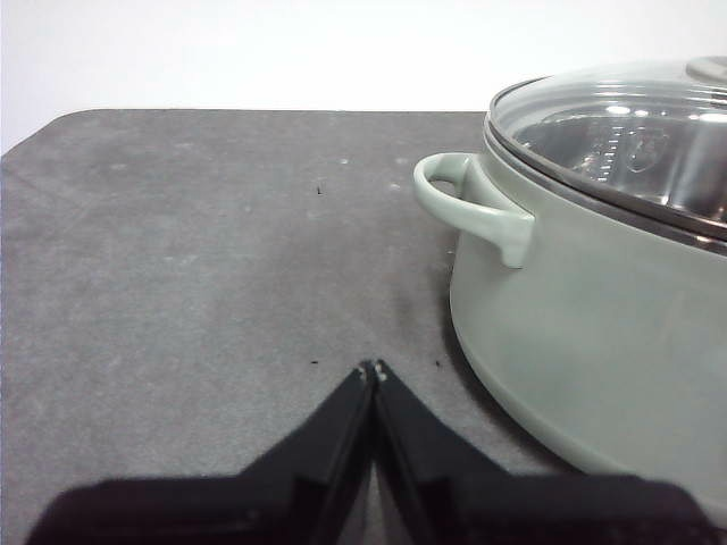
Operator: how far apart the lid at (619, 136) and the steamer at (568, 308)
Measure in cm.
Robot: 18.1 centimeters
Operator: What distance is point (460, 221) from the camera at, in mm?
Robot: 210 millimeters
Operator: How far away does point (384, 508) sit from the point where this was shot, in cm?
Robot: 10.7 centimeters
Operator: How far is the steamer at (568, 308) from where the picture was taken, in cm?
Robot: 20.1 centimeters
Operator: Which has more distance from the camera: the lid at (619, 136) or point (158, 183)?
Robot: point (158, 183)
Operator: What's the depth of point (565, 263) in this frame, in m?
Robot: 0.196 meters
